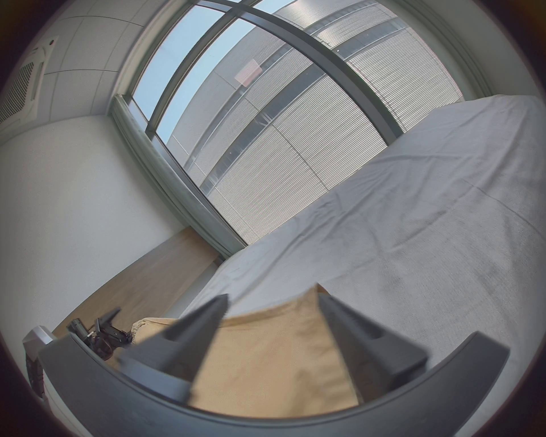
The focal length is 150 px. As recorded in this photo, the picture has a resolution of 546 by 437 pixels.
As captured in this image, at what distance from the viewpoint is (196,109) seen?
998 millimetres

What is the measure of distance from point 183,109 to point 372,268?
1.680 metres

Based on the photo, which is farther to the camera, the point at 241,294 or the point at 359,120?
the point at 359,120

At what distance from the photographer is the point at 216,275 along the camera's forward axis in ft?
3.448

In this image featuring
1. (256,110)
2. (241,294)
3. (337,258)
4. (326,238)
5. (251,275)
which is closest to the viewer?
(337,258)

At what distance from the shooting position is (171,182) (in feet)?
3.571

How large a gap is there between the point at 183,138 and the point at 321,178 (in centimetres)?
126.8

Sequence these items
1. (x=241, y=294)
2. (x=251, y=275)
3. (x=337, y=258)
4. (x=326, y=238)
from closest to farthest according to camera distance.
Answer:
(x=337, y=258)
(x=326, y=238)
(x=241, y=294)
(x=251, y=275)

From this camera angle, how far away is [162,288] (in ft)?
2.619

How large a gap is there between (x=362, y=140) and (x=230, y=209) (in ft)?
3.691

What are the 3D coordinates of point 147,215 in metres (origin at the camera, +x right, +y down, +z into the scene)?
(-1.106, -0.030, 1.054)

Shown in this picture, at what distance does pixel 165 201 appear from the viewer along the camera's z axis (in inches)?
48.00

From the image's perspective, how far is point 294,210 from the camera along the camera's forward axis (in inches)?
42.09

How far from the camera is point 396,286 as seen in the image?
5.80 inches

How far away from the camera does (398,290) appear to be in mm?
141

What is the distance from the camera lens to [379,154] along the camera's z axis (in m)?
0.610

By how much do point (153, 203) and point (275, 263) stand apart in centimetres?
135.0

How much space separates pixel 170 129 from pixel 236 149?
0.840 metres

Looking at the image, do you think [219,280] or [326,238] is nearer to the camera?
[326,238]

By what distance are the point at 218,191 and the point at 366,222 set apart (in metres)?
1.161

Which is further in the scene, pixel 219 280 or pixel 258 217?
pixel 258 217

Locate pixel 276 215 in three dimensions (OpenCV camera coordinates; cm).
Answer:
(2.9, -2.6, 112.7)

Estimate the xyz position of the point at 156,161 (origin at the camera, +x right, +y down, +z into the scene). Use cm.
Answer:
(-104.4, -51.8, 105.4)
